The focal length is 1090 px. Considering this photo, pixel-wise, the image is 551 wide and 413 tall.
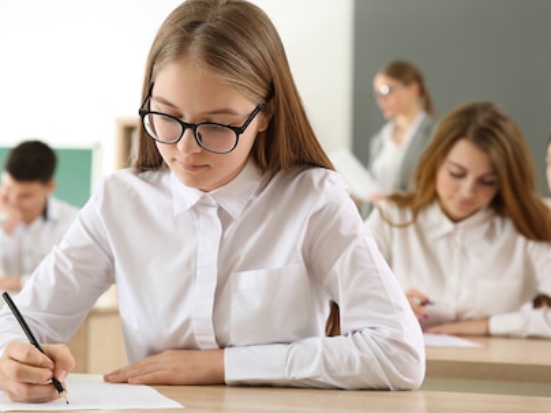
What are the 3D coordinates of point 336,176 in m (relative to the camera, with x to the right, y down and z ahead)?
(0.10, -0.05, 1.87)

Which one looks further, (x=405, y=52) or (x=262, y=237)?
(x=405, y=52)

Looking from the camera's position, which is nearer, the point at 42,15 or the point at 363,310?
the point at 363,310

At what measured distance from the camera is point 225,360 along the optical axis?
66.9 inches

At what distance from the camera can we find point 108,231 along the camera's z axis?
1.88 metres

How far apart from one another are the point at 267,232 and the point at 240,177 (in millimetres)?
105

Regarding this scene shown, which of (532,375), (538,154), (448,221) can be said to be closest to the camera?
(532,375)

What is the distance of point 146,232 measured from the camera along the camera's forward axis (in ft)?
6.16

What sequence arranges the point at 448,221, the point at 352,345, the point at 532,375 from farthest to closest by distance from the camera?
the point at 448,221
the point at 532,375
the point at 352,345

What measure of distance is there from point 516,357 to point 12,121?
211 inches

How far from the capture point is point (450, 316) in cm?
321

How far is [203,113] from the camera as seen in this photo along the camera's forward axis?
1.68m

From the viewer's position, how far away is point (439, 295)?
10.8 feet

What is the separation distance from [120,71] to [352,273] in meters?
5.33

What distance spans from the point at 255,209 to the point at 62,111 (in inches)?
212

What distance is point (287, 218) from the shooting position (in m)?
1.85

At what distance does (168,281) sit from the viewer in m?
1.86

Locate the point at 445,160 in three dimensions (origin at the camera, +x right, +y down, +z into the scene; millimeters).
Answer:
(490, -134, 3184)

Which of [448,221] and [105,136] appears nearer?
[448,221]

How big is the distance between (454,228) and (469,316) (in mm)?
262

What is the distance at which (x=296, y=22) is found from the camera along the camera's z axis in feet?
21.6

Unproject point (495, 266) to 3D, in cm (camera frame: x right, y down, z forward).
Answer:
(64, 17, 322)

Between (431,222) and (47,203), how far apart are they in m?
2.74
